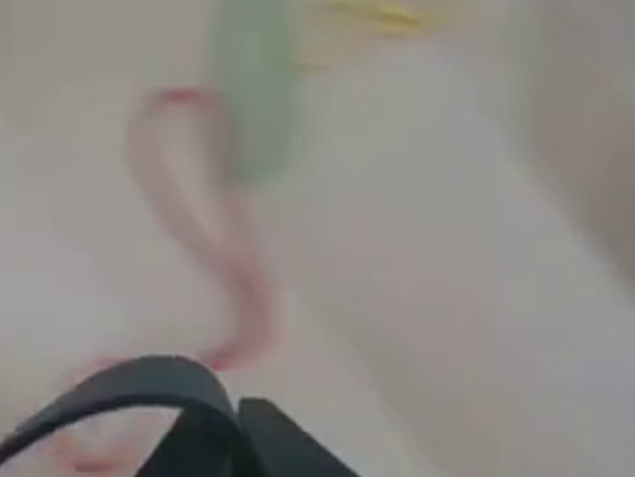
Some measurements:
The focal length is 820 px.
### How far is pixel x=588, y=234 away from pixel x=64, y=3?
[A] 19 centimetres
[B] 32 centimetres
A

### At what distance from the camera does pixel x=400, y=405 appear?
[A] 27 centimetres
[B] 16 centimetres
A

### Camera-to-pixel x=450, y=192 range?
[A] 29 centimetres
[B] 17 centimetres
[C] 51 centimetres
A

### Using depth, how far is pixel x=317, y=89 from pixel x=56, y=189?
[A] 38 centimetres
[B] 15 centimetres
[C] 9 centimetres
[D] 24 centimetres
C

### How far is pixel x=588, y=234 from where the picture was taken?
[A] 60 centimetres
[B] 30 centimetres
B

